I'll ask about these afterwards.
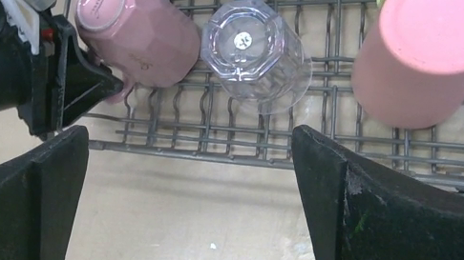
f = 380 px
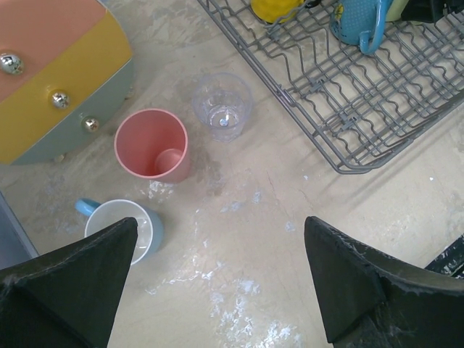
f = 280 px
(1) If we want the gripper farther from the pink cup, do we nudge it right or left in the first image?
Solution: left
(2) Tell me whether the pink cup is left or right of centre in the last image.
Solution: left
